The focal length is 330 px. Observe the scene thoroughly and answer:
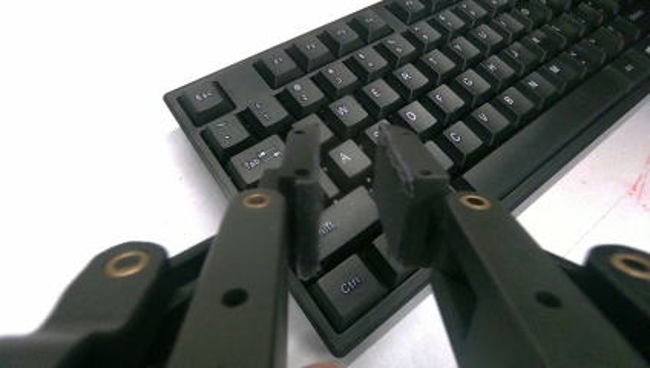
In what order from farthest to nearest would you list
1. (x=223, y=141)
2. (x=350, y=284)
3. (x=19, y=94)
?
(x=19, y=94) → (x=223, y=141) → (x=350, y=284)

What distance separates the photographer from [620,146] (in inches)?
6.75

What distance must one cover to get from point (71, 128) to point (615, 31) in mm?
288

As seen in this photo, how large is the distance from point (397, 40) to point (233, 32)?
9.4 cm

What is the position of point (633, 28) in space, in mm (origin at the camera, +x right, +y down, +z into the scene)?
(175, -88, 188)

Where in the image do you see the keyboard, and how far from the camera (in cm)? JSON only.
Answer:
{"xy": [462, 85], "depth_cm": 15.5}

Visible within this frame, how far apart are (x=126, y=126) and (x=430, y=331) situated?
0.520 ft

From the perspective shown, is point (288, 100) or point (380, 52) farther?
point (380, 52)

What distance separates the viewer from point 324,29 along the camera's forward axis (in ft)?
0.55

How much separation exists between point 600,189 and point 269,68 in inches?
6.55

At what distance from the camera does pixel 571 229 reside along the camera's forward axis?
146 millimetres

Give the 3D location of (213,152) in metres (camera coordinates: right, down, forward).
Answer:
(-0.045, -0.013, 0.134)

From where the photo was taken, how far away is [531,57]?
6.63 inches

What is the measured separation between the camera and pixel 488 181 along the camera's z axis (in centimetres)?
13.4

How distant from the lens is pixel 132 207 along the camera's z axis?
137mm

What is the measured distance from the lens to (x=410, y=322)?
0.12 metres

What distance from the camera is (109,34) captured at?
0.18 m

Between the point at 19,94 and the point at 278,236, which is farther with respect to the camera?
the point at 19,94
